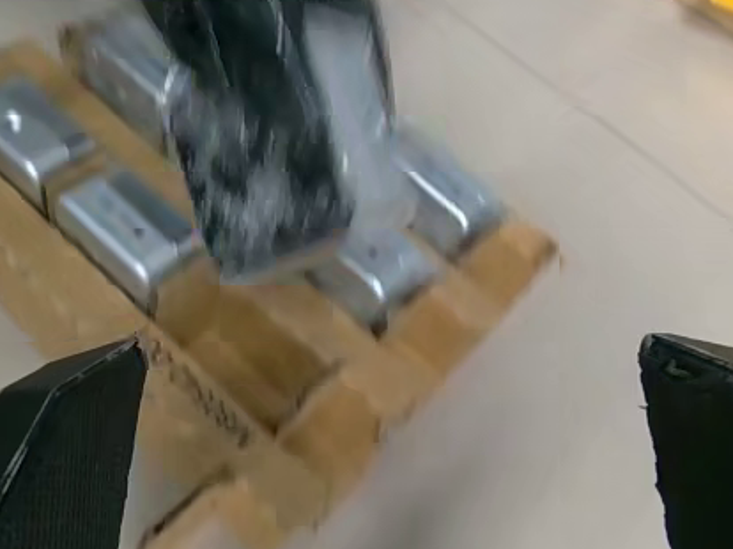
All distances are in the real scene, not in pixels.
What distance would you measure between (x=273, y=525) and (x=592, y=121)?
1.019 ft

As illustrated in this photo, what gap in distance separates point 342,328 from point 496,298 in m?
0.059

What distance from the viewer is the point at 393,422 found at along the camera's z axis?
8.05 inches

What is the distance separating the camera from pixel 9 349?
22.5 centimetres

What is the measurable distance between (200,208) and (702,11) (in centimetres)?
47.7

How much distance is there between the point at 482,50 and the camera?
410 millimetres

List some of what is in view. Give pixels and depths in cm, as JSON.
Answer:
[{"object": "brown cardboard divider tray", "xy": [296, 438], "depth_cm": 19.4}]

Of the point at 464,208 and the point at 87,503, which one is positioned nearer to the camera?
the point at 87,503

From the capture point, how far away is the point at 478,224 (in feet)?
0.792

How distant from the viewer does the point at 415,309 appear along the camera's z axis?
0.221 metres

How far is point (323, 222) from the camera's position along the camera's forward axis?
123 mm

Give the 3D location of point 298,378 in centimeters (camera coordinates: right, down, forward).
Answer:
(-2.0, 3.1, 20.7)

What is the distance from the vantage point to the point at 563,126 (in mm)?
389

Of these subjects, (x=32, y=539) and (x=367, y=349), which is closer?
(x=32, y=539)

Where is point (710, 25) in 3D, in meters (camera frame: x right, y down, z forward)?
(0.240, -0.173, 0.511)

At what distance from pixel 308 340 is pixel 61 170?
89mm

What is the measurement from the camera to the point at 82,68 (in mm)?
237
